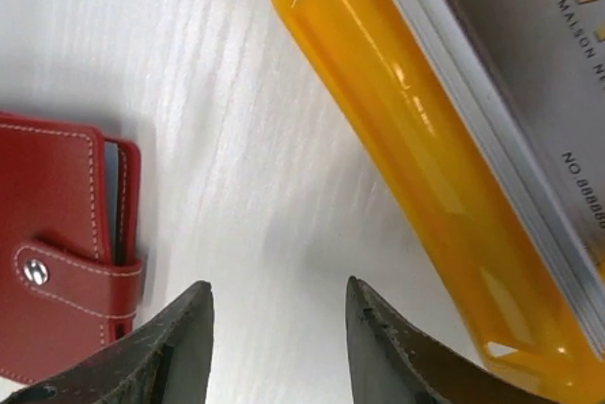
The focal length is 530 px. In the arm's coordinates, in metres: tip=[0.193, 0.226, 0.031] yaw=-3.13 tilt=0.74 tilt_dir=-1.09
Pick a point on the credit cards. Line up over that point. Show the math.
Credit cards: pixel (579, 65)
Spot straight below the gripper: (308, 268)
Gap right in the image: about 0.070 m
Gap up in the image: about 0.061 m
Image right, in the arm's axes = (cos(yaw), sin(yaw)) = (cos(-3.13), sin(-3.13)) = (-1.000, -0.012)
Image up, in the arm's axes = (-sin(yaw), cos(yaw)) = (0.012, -1.000)
Move = gap right * image right + gap up * image up = 0.070 * (-1.000, -0.012) + 0.061 * (0.012, -1.000) = (-0.069, -0.062) m
New position = tip + move = (0.193, 0.226) + (-0.069, -0.062) = (0.124, 0.164) m
Distance to move = sqrt((-0.069)^2 + (-0.062)^2) = 0.093 m
Lined up already (within 0.02 m)? 0.093 >= 0.02, so no
